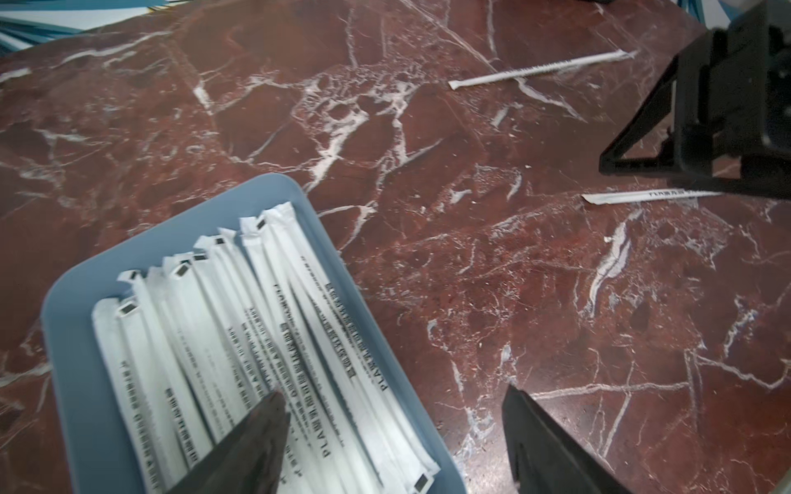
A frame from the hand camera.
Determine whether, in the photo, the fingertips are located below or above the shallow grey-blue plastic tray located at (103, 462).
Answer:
The fingertips appear above the shallow grey-blue plastic tray located at (103, 462) in the photo.
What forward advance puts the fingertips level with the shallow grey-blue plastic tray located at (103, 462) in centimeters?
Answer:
I'd say 3.2 centimetres.
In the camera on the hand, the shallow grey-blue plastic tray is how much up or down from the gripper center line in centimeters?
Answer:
Offset is 9.8 centimetres down.
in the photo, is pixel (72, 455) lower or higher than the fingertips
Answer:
Pixel (72, 455) is lower in the photo.
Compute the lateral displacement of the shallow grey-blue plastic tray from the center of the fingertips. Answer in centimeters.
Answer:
17.8 centimetres to the left, roughly.
